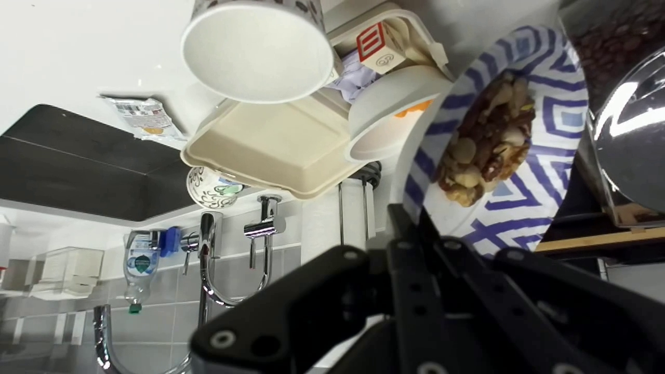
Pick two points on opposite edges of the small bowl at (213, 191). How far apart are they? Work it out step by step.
Real size ≈ 8.2 cm
Edges: (187, 179), (234, 201)
Size in the image = sqrt((234 - 187)^2 + (201 - 179)^2) = 52 px
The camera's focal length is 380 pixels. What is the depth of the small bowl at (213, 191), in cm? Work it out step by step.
Depth = focal length * real size / size in the image = 380 * 8.2 / 52 = 59.9 cm
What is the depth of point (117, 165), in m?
1.106
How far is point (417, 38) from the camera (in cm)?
33.6
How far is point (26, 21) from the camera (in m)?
0.340
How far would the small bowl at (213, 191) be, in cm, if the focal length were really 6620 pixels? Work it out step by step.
Depth = focal length * real size / size in the image = 6620 * 8.2 / 52 = 1043.9 cm
